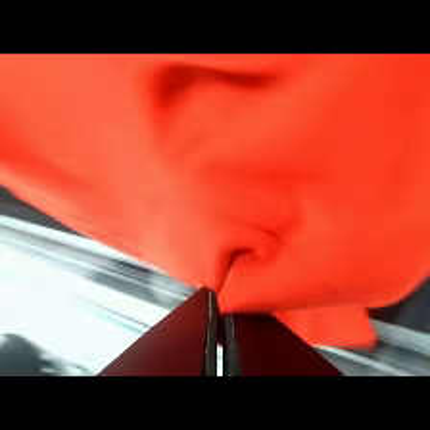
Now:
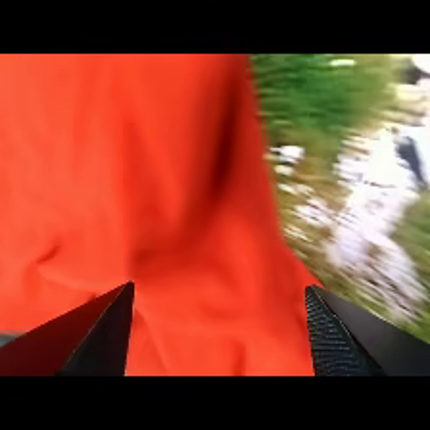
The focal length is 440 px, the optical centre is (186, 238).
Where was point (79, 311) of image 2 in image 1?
on the gripper
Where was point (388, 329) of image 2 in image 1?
on the gripper
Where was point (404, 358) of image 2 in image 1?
on the gripper
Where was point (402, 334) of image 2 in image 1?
on the gripper
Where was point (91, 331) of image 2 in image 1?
on the gripper
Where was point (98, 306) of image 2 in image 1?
on the gripper
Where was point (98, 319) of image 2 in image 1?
on the gripper
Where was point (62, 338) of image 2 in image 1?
on the gripper
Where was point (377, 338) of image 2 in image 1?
on the gripper
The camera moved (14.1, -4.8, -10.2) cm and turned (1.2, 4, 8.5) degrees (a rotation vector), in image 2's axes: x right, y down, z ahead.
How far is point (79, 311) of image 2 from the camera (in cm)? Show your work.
In image 1: it moves with the camera, so can't triangulate
Estimated depth ≈ 14.3 cm
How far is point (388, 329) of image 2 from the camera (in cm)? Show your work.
In image 1: it moves with the camera, so can't triangulate
Estimated depth ≈ 12.9 cm
